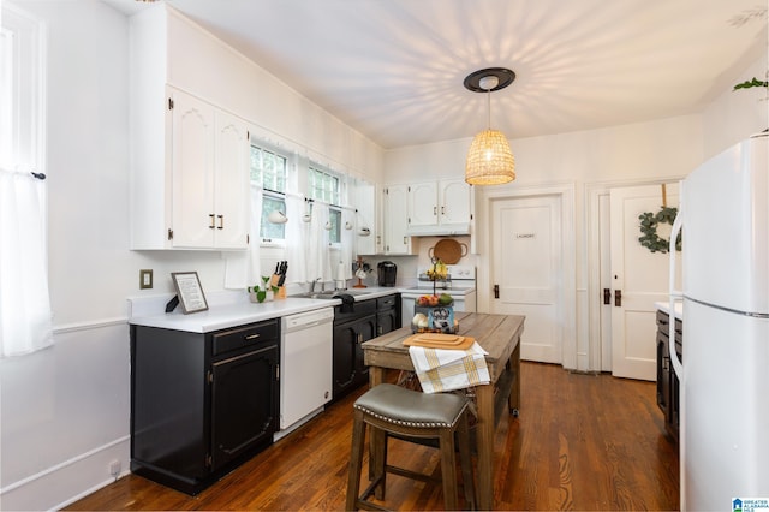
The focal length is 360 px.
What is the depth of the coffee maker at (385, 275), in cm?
461.7
